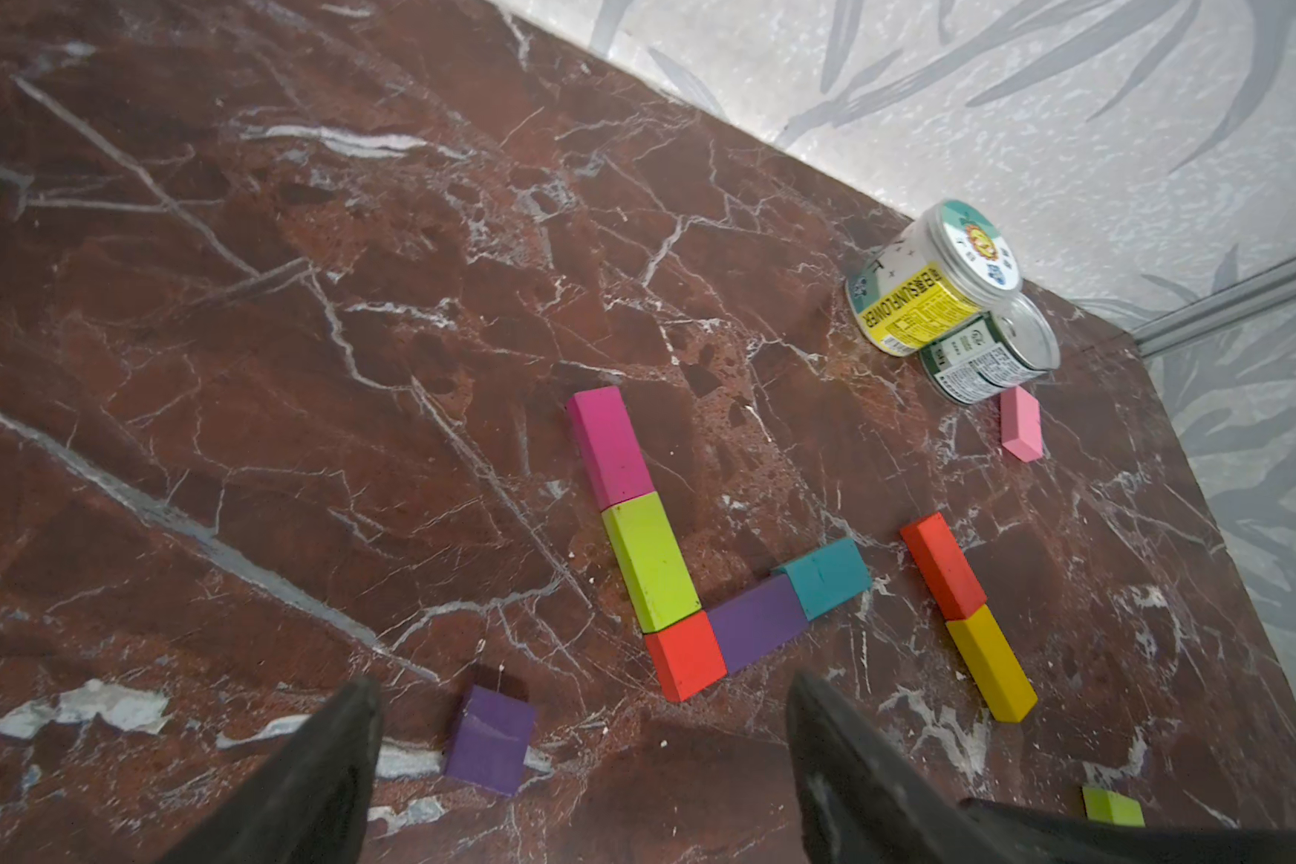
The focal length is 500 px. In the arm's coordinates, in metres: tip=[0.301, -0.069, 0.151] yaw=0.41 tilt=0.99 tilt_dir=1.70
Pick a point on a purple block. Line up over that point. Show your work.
Purple block: at (495, 723)
Spot straight below the gripper: (455, 692)
Error right in the picture ≈ 0.014 m
Error up in the picture ≈ -0.010 m
Picture right, in the arm's axes = (cos(yaw), sin(yaw)) = (cos(0.41), sin(0.41)) = (0.917, 0.399)
Picture up, in the arm's axes = (-sin(yaw), cos(yaw)) = (-0.399, 0.917)
Move = error right × picture right + error up × picture up = 0.014 × (0.917, 0.399) + (-0.010) × (-0.399, 0.917) = (0.017, -0.004) m
Target = tip + move = (0.301, -0.069) + (0.017, -0.004) = (0.318, -0.073) m
Distance to move = √(0.017² + (-0.004)²) = 0.017 m
Lined up before the move (within 0.02 m)? 0.017 < 0.02, so yes
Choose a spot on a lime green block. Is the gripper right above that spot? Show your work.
Lime green block: at (639, 527)
Spot straight below the gripper: (455, 692)
Error right in the picture ≈ 0.083 m
Error up in the picture ≈ 0.070 m
Picture right, in the arm's axes = (cos(yaw), sin(yaw)) = (cos(0.41), sin(0.41)) = (0.917, 0.399)
Picture up, in the arm's axes = (-sin(yaw), cos(yaw)) = (-0.399, 0.917)
Move = error right × picture right + error up × picture up = 0.083 × (0.917, 0.399) + 0.070 × (-0.399, 0.917) = (0.048, 0.097) m
Target = tip + move = (0.301, -0.069) + (0.048, 0.097) = (0.349, 0.028) m
Distance to move = √(0.048² + 0.097²) = 0.108 m
Lined up (within 0.02 m)? 0.108 ≥ 0.02, so no
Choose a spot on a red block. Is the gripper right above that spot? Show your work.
Red block: at (930, 540)
Spot straight below the gripper: (455, 692)
Error right in the picture ≈ 0.304 m
Error up in the picture ≈ 0.083 m
Picture right, in the arm's axes = (cos(yaw), sin(yaw)) = (cos(0.41), sin(0.41)) = (0.917, 0.399)
Picture up, in the arm's axes = (-sin(yaw), cos(yaw)) = (-0.399, 0.917)
Move = error right × picture right + error up × picture up = 0.304 × (0.917, 0.399) + 0.083 × (-0.399, 0.917) = (0.246, 0.197) m
Target = tip + move = (0.301, -0.069) + (0.246, 0.197) = (0.547, 0.128) m
Distance to move = √(0.246² + 0.197²) = 0.315 m
Lined up (within 0.02 m)? 0.315 ≥ 0.02, so no
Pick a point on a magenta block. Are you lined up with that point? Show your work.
Magenta block: at (604, 432)
Spot straight below the gripper: (455, 692)
Error right in the picture ≈ 0.064 m
Error up in the picture ≈ 0.116 m
Picture right, in the arm's axes = (cos(yaw), sin(yaw)) = (cos(0.41), sin(0.41)) = (0.917, 0.399)
Picture up, in the arm's axes = (-sin(yaw), cos(yaw)) = (-0.399, 0.917)
Move = error right × picture right + error up × picture up = 0.064 × (0.917, 0.399) + 0.116 × (-0.399, 0.917) = (0.012, 0.132) m
Target = tip + move = (0.301, -0.069) + (0.012, 0.132) = (0.313, 0.063) m
Distance to move = √(0.012² + 0.132²) = 0.133 m
Lined up (within 0.02 m)? 0.133 ≥ 0.02, so no
